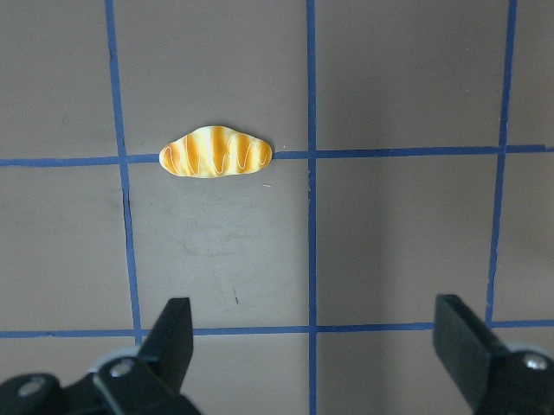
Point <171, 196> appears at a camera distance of 20.4 inches.
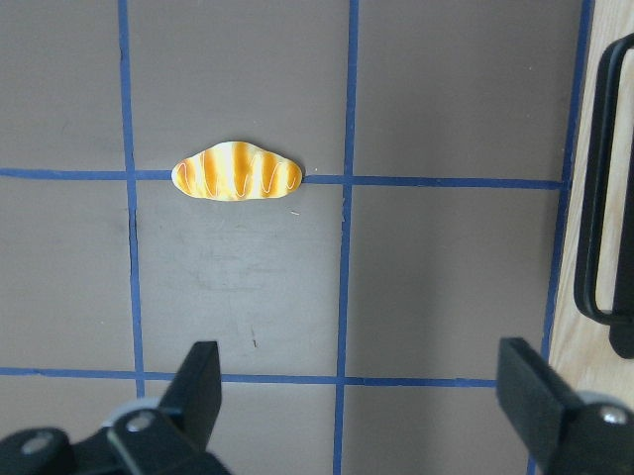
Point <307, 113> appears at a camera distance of 19.5 inches.
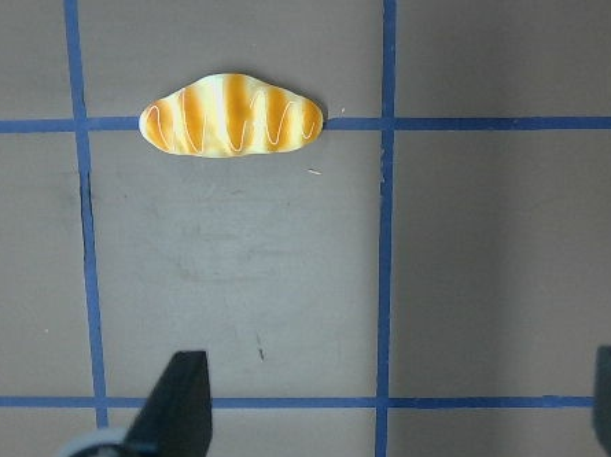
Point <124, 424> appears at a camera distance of 22.3 inches.
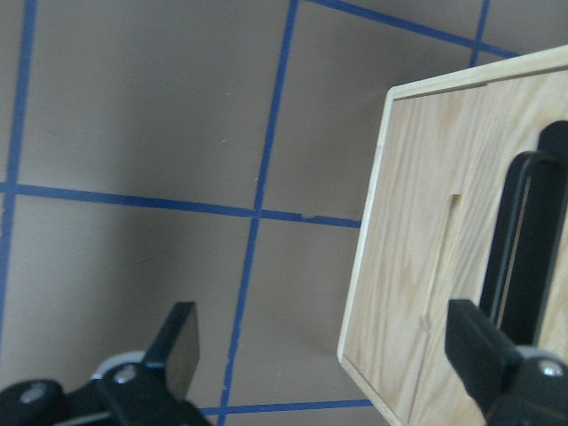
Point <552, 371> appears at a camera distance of 3.8 inches.
